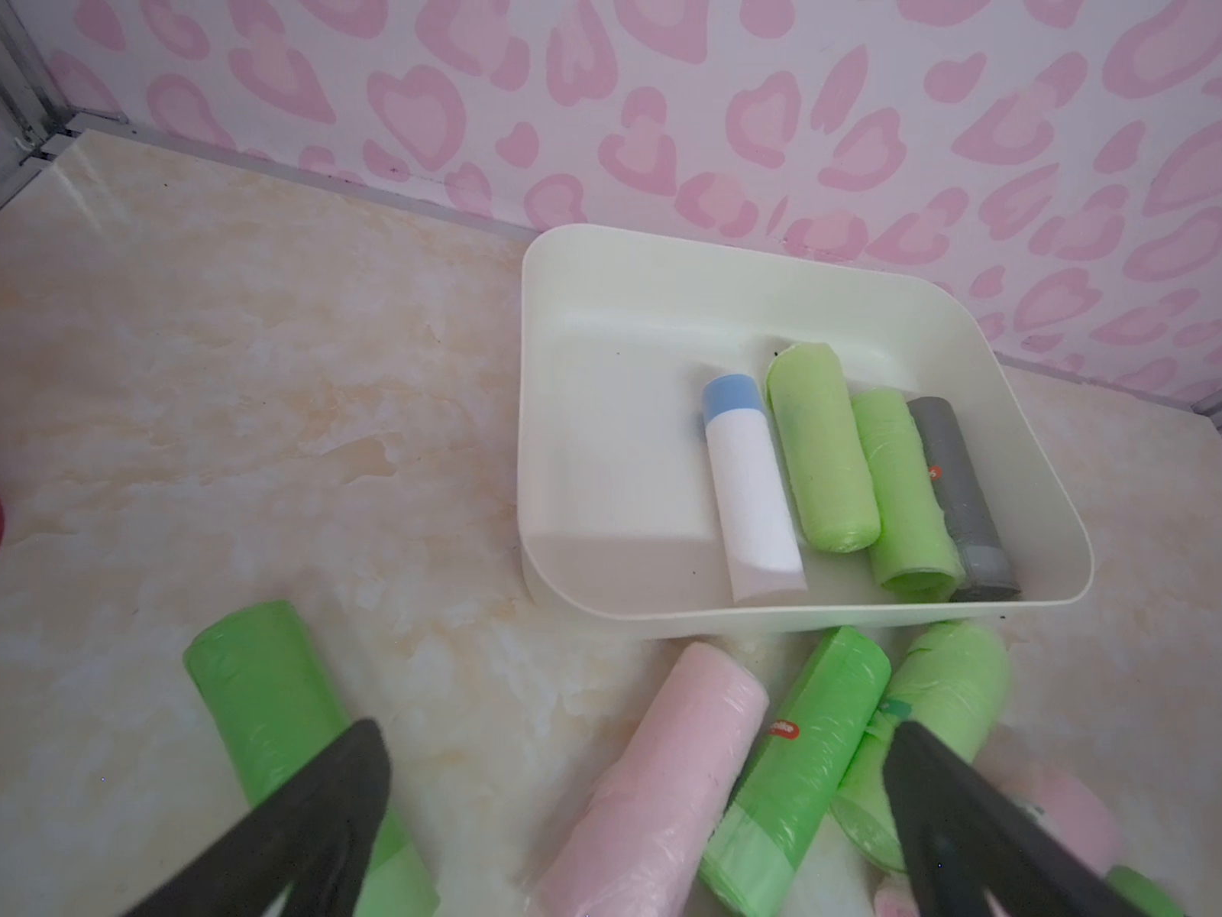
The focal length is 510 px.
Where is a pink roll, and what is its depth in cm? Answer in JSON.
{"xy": [655, 785], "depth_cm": 23.4}
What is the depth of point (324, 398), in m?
0.330
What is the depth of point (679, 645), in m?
0.309
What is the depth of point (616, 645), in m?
0.300
